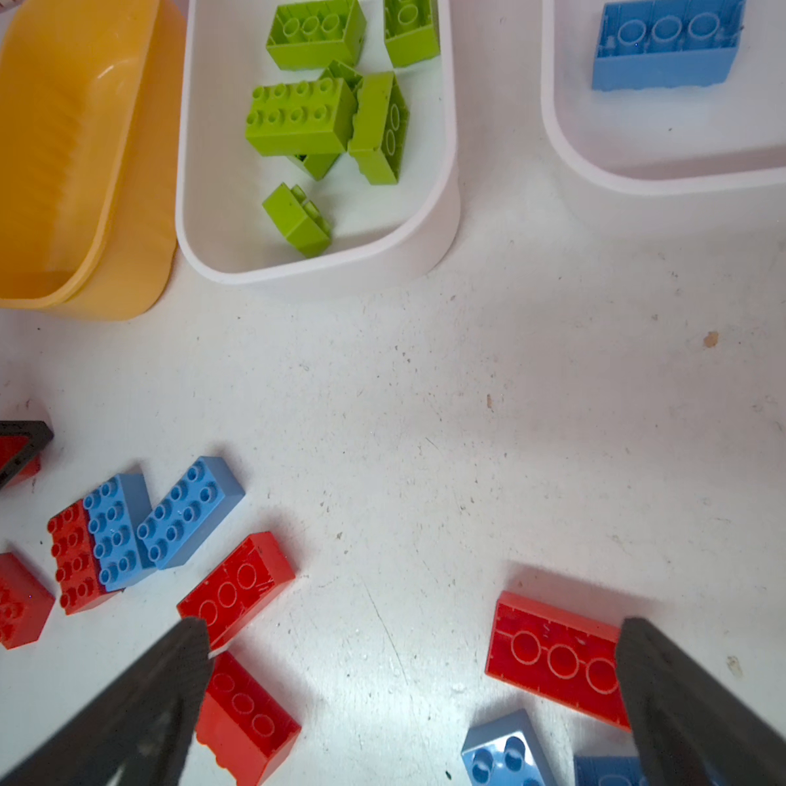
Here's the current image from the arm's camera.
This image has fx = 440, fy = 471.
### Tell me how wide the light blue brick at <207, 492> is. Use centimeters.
3.5 centimeters.

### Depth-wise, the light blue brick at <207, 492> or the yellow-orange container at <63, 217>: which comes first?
The light blue brick.

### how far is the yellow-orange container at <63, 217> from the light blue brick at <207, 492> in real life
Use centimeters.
28.7 centimeters.

